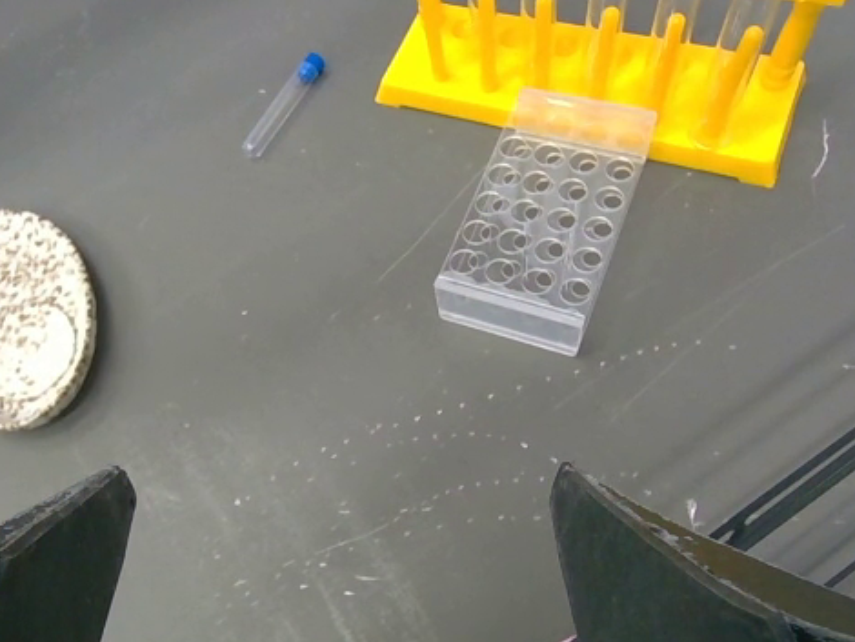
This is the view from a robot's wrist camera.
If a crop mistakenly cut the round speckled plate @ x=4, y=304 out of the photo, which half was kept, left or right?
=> right
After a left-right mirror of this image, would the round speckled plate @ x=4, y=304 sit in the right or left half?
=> right
